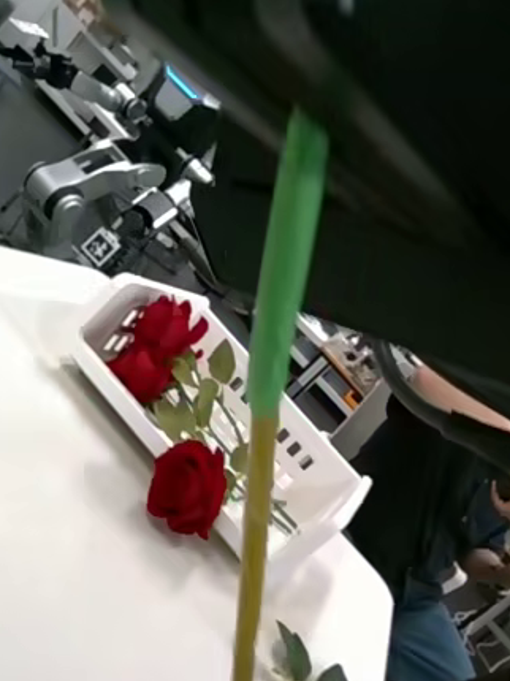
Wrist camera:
**How far from the surface at (72, 194) is the white worktop at (24, 434)? Tell me briefly.**
~1.658 m

**Along the viewing direction, how far away is the surface at (72, 194)? Tell me briefly.**
Close to 2.056 m.

**The white worktop at (24, 434) and the surface at (95, 621): which one is nearer to the camera? Tell me briefly.**
The surface at (95, 621) is the nearer one.

**Check which of the surface at (53, 627) and the surface at (417, 301) is farther from the camera. Tell me briefly.**
The surface at (53, 627) is the more distant one.

**I want to know how far the surface at (53, 627) is from the surface at (40, 197). Tell me briefly.**
Just about 1.838 m.

